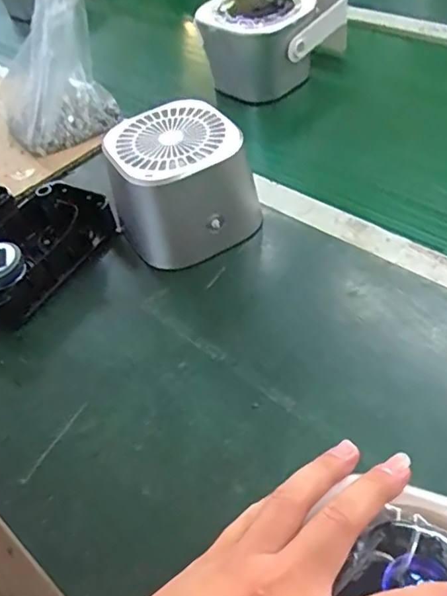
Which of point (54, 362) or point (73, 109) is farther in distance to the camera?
point (73, 109)

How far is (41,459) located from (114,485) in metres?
0.07

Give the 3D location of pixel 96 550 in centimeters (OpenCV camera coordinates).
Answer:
(-9.1, 18.1, 36.6)

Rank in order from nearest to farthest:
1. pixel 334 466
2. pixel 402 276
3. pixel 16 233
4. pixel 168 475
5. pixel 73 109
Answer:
1. pixel 334 466
2. pixel 168 475
3. pixel 402 276
4. pixel 16 233
5. pixel 73 109

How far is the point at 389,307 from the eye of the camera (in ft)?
1.53

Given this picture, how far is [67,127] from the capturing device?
672 mm

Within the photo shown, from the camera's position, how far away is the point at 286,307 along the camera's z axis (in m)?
0.48

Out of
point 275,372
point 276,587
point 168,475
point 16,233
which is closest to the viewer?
point 276,587

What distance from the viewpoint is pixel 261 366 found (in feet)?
1.45

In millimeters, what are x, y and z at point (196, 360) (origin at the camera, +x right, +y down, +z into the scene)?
(-23, 54, 442)

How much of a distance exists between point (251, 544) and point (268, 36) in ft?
2.14

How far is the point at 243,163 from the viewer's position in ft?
1.64

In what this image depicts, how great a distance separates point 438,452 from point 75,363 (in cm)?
30.9

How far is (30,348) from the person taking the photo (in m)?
0.50

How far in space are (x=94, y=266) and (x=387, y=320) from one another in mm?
293

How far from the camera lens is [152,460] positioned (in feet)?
1.28

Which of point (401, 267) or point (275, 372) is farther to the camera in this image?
point (401, 267)

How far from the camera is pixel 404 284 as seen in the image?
485 millimetres

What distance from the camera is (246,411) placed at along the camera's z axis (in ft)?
1.34

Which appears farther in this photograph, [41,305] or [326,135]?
[326,135]

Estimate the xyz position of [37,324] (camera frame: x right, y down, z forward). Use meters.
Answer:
(-0.178, 0.026, 0.504)

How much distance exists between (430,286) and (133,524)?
32.8 centimetres

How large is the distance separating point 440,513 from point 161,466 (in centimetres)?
20.6
